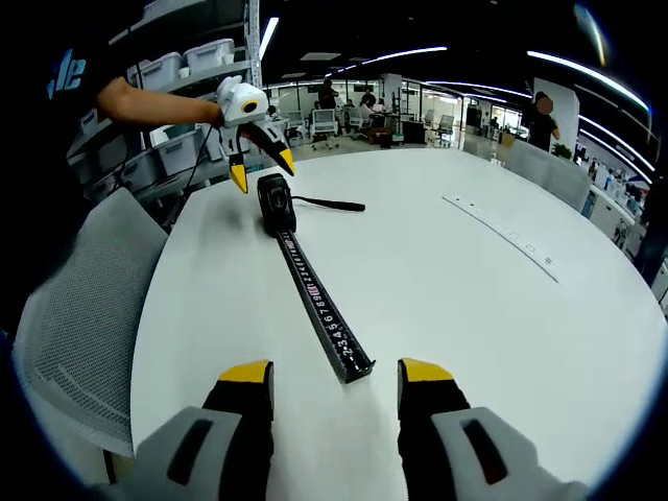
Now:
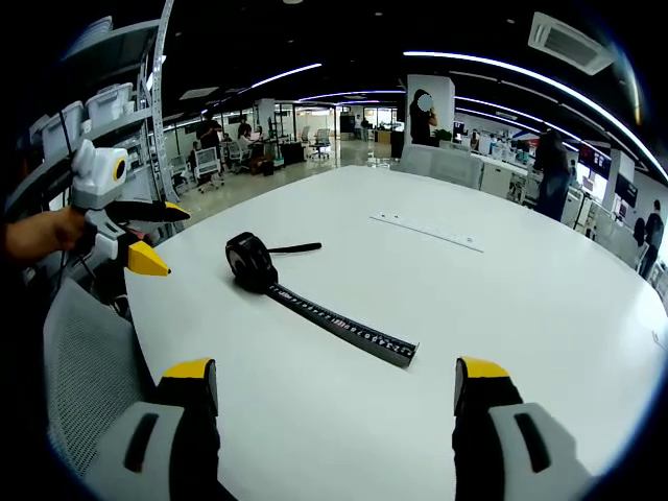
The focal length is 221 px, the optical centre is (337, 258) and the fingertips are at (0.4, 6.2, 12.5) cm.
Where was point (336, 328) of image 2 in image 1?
[306, 294]
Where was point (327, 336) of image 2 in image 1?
[294, 299]
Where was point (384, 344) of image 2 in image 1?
[337, 339]
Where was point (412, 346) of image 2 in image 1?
[368, 361]
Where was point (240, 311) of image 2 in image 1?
[245, 248]
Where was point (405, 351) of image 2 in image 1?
[354, 362]
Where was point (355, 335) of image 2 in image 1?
[316, 311]
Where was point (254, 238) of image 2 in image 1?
[280, 178]
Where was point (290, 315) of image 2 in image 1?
[281, 265]
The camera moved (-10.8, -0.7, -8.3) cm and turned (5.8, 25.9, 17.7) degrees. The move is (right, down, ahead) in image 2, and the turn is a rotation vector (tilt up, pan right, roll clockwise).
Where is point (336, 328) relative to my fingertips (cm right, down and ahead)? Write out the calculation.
In image 1: (306, 294)
Lens distortion: small
With the camera's turn undone = (306, 294) rotated by (-5.8, -25.9, -17.7) degrees = (208, 353)
Shift in x = 208 − 336 = -128 px
Pixels from centre = 208 − 337 = -129 px
Depth = (focal length × move right − pixels from centre × move ahead) / shift = (221 × (-10.8) − (-129) × (-8.3)) / (-128) = (-2386.8 − 1070.7) / (-128) = -3457.5 / (-128) = 27.0 cm
Right of the camera ≈ -0.1 cm
Down from the camera ≈ 8.8 cm
Offset = (right, down, depth) − fingertips = (-0.1, 8.8, 27.0) − (0.4, 6.2, 12.5) = (-0.5, 2.6, 14.5) cm
Between the fingers? no
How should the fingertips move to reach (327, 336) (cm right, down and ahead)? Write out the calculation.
In image 1: (294, 299)
Lens distortion: small
With the camera's turn undone = (294, 299) rotated by (-5.8, -25.9, -17.7) degrees = (194, 366)
Shift in x = 194 − 327 = -133 px
Pixels from centre = 194 − 337 = -143 px
Depth = (focal length × move right − pixels from centre × move ahead) / shift = (221 × (-10.8) − (-143) × (-8.3)) / (-133) = (-2386.8 − 1186.9) / (-133) = -3573.7 / (-133) = 26.9 cm
Right of the camera ≈ -1.3 cm
Down from the camera ≈ 9.9 cm
Offset = (right, down, depth) − fingertips = (-1.3, 9.9, 26.9) − (0.4, 6.2, 12.5) = (-1.7, 3.7, 14.4) cm
Between the fingers? no
